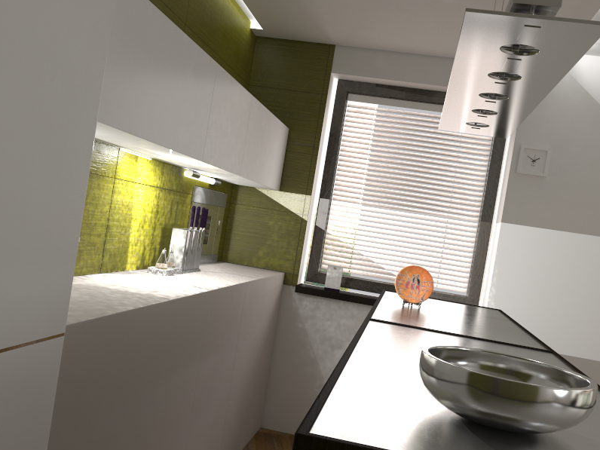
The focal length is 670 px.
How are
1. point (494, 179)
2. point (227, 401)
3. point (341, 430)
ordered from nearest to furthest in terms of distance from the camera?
point (341, 430), point (227, 401), point (494, 179)

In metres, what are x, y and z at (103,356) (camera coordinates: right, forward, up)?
(-0.57, 1.92, -0.38)

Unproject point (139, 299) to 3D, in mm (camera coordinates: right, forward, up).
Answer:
(-554, 2303, -258)

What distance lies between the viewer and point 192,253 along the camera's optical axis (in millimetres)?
3553

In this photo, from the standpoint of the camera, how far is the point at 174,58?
2432 millimetres

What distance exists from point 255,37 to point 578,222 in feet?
8.06

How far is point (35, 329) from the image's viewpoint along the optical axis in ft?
5.03

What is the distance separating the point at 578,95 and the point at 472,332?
7.66ft

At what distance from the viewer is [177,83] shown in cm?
250

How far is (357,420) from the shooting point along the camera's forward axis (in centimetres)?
108

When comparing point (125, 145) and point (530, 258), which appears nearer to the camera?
point (125, 145)

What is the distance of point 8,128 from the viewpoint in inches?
52.1

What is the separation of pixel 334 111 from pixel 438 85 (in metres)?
0.74

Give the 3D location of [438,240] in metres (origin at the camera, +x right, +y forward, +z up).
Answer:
(0.95, 4.61, -0.10)

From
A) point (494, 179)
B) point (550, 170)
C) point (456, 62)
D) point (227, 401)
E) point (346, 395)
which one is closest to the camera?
point (346, 395)

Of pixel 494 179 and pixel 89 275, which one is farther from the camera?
pixel 494 179

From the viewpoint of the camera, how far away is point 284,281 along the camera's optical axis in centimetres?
458

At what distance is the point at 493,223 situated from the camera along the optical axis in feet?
15.3

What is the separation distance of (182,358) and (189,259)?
3.13 ft

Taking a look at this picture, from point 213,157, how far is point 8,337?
5.69 ft

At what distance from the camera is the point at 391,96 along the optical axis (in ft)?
15.3

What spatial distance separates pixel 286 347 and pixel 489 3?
99.2 inches
